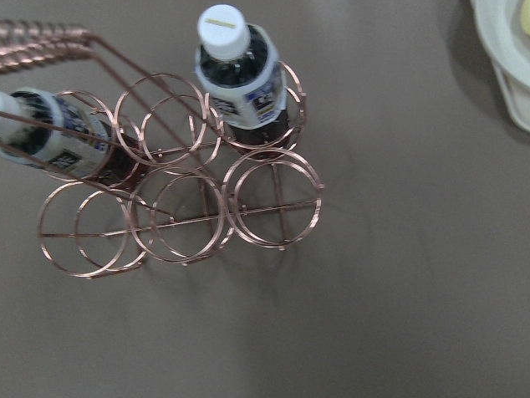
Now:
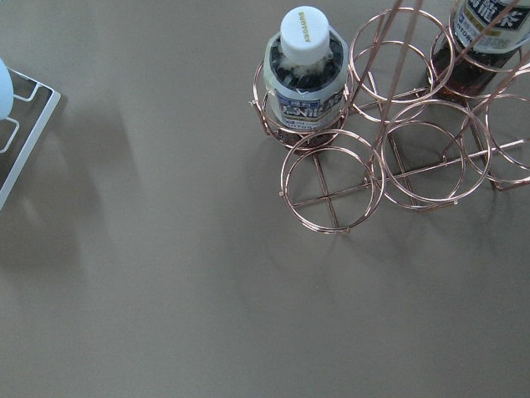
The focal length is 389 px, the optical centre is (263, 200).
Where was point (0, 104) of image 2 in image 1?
out of view
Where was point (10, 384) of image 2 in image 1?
out of view
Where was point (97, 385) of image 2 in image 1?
out of view
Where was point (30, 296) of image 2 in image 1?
out of view
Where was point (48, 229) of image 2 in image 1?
out of view
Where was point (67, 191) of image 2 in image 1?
out of view
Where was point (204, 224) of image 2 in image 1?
[1, 235]
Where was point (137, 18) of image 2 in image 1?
out of view
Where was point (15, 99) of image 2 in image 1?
out of view
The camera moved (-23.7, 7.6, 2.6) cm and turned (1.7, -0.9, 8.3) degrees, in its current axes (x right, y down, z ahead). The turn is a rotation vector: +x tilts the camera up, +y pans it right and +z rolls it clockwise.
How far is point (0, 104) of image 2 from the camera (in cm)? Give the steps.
Match in image 1: out of view, so can't triangulate
Depth by eye ≈ 40.5 cm
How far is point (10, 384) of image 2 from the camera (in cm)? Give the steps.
Match in image 1: out of view, so can't triangulate
Depth by eye ≈ 46.1 cm
